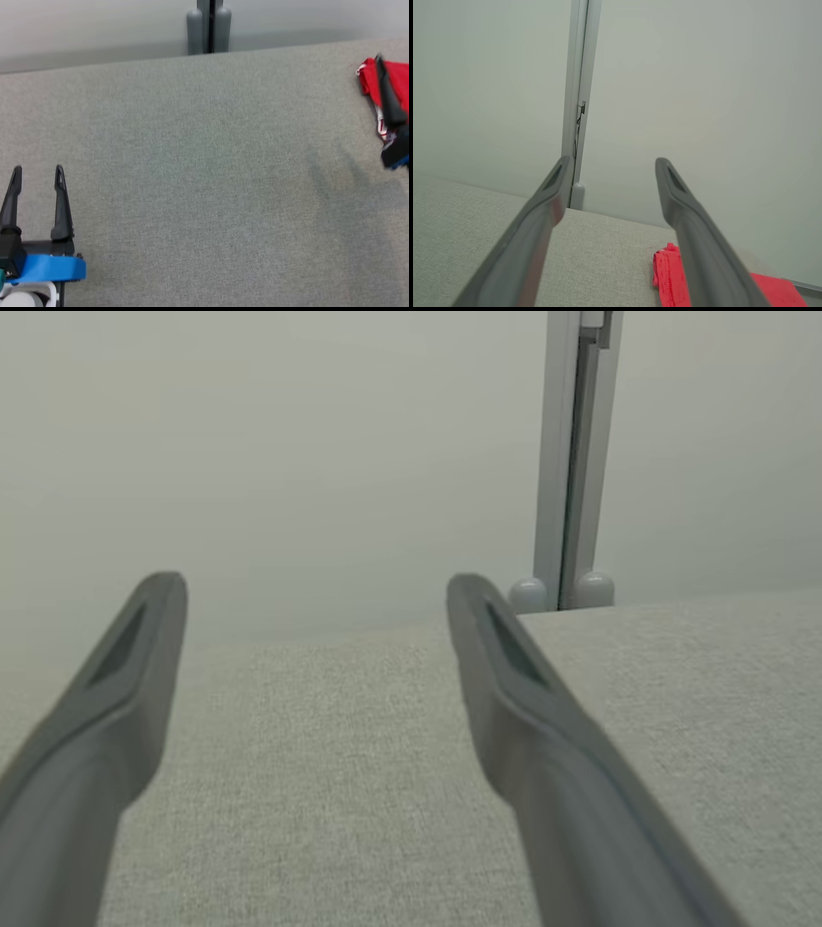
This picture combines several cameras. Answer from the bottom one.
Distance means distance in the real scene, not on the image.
Euclidean distance pixel (421, 345) to pixel (205, 427) - 204 millimetres
estimated depth of pixel (810, 814) - 263 millimetres
pixel (72, 831) camera range - 64 millimetres
camera proximity pixel (764, 719) vs pixel (619, 411) - Pixel (764, 719)
Euclidean pixel (705, 342)–pixel (810, 814) - 498 millimetres
